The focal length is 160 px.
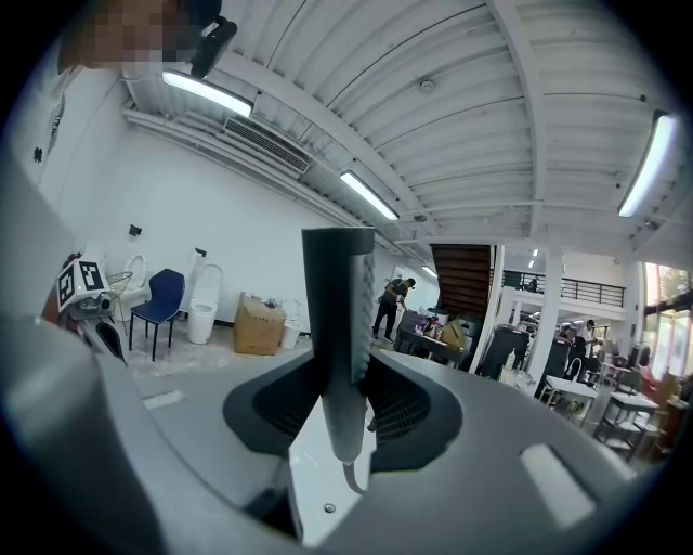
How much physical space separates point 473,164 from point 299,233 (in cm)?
287.4

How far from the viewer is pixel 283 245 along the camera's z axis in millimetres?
2847

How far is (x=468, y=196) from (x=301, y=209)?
2.797 metres

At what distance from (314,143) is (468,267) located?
3786mm

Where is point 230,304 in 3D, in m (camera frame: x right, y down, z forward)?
(-1.947, 0.539, 2.386)

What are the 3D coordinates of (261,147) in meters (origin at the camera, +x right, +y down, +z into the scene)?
(-1.109, -1.623, 1.700)

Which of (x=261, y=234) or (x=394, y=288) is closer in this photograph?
(x=261, y=234)

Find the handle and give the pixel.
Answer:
(338, 315)

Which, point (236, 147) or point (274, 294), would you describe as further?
point (274, 294)

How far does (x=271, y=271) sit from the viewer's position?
2.766m

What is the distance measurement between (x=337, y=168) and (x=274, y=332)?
99.76 inches

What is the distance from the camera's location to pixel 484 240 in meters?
2.312

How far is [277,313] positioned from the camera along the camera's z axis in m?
2.164

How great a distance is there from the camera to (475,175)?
57.15 inches

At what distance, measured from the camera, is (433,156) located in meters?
1.480

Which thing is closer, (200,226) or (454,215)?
(200,226)

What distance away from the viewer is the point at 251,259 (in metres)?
2.540

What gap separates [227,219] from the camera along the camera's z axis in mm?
2211
